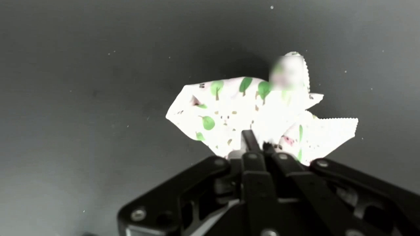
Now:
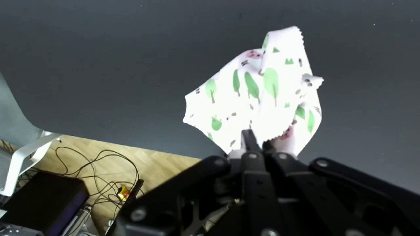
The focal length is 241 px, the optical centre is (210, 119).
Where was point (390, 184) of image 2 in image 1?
on the gripper
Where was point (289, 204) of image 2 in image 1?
on the gripper
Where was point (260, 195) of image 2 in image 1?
on the gripper
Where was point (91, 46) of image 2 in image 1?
out of view
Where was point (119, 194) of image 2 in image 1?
out of view
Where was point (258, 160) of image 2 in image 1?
on the gripper
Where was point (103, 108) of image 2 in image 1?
out of view
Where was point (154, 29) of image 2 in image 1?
out of view
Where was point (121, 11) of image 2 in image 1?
out of view
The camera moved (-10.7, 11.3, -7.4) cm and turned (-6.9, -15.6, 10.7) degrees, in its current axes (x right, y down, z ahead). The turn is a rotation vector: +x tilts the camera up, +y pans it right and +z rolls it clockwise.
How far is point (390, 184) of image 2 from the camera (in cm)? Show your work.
Match in image 1: it moves with the camera, so can't triangulate
Depth ≈ 10.5 cm
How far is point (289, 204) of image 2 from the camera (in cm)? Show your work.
Match in image 1: it moves with the camera, so can't triangulate
Depth ≈ 9.5 cm
